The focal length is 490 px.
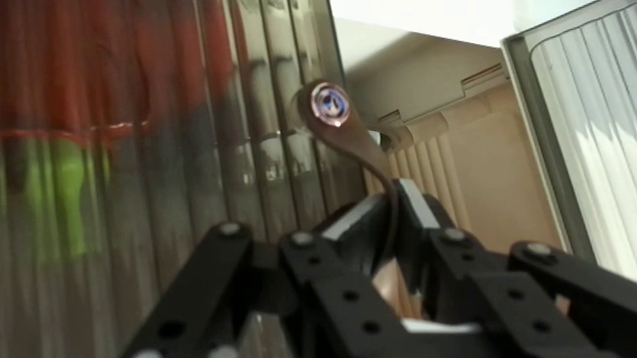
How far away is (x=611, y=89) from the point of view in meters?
0.293

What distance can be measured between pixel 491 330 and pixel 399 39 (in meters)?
0.314

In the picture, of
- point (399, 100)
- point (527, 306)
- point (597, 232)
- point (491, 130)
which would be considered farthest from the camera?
point (399, 100)

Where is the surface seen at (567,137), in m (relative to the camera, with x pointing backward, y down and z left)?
(-0.306, -0.026, -0.151)

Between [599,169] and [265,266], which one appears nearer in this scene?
[265,266]

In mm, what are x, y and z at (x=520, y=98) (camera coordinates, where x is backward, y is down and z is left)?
(-317, -52, -128)

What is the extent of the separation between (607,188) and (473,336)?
0.239m

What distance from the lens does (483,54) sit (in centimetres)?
36.4

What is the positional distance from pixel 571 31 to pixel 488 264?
0.244m

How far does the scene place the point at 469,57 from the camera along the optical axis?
37.4 centimetres

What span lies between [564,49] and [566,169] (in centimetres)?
7.4

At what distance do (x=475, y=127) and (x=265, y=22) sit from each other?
240 mm

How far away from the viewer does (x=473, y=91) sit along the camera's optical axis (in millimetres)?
383

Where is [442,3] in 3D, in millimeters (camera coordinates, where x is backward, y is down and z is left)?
(-292, -105, -74)

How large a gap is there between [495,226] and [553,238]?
0.050m

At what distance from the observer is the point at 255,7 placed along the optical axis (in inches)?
7.72

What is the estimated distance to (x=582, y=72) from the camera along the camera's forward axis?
0.988 feet

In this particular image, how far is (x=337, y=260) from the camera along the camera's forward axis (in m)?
0.121

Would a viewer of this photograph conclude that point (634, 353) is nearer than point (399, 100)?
Yes

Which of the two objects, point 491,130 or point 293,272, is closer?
point 293,272

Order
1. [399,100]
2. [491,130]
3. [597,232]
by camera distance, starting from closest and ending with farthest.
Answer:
[597,232] → [491,130] → [399,100]

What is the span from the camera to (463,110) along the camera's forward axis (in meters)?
0.394

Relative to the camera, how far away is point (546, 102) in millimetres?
313
